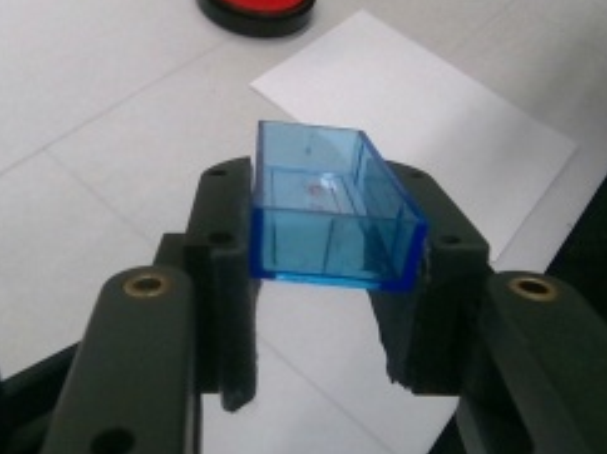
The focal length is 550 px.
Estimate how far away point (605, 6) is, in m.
0.378
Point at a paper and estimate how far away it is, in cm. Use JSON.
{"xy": [364, 81], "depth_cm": 29.6}
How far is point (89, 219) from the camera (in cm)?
22.3
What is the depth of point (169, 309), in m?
0.073
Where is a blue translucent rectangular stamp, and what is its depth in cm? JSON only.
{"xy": [349, 227], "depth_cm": 8.6}
